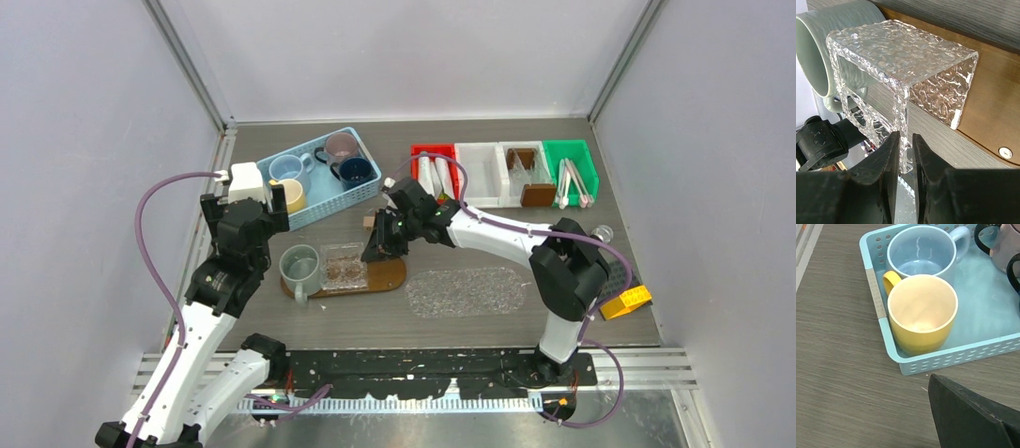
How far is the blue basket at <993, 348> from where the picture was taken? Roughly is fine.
About 383 mm.
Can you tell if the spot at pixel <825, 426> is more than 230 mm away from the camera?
Yes.
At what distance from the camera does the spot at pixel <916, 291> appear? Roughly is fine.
About 364 mm.
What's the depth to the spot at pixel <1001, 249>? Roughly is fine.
About 448 mm.
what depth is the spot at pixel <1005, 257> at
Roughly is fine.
About 449 mm.
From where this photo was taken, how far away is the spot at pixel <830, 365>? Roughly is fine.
About 424 mm.
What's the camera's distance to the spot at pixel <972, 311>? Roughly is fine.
About 457 mm.
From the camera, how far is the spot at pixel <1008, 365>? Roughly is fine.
About 425 mm.
